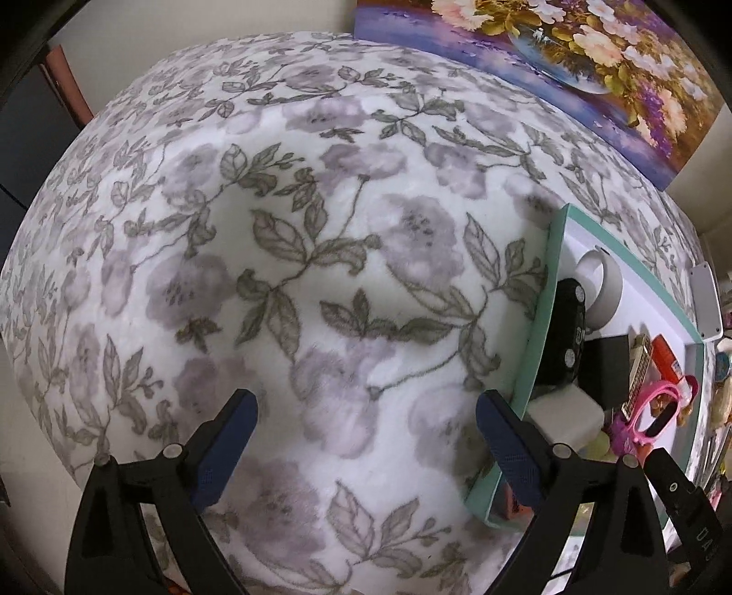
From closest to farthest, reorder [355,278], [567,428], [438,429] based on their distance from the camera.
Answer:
[567,428] < [438,429] < [355,278]

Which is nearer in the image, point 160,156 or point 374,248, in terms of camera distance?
point 374,248

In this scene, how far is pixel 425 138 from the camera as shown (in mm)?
210

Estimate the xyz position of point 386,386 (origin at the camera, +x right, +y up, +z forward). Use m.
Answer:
(0.012, -0.041, 0.156)

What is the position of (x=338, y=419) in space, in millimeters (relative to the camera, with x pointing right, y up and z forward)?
(-15, -59, 150)

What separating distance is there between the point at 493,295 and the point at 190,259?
0.699 feet

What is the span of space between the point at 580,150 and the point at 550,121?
0.055 meters

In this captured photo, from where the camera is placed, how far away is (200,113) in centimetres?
22.1

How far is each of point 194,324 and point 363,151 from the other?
18.3 cm

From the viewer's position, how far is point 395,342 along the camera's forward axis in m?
0.163

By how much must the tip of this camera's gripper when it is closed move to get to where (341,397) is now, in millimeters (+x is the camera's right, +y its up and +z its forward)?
(-13, -12, 23)

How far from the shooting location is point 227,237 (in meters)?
0.177

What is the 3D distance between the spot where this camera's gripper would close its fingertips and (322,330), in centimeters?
4.8

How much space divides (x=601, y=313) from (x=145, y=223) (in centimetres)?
35.4

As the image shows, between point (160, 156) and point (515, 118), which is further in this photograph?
point (515, 118)

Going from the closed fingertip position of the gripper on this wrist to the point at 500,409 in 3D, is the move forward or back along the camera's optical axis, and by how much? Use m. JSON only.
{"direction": "back", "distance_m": 0.037}

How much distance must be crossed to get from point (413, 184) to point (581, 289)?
142 mm

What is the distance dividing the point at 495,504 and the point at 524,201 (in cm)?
23.2

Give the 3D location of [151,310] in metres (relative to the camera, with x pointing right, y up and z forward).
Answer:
(-0.154, 0.003, 0.161)

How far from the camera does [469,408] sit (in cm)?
15.4

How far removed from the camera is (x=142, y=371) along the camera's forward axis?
14.9cm

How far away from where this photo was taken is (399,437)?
0.149 metres

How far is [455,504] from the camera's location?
13.7cm

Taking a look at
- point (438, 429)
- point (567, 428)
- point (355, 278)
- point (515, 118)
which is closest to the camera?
point (567, 428)

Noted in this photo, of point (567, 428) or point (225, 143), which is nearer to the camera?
point (567, 428)

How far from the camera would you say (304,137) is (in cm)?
20.6

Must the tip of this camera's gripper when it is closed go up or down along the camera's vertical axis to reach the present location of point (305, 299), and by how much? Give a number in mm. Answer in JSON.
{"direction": "up", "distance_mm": 44}
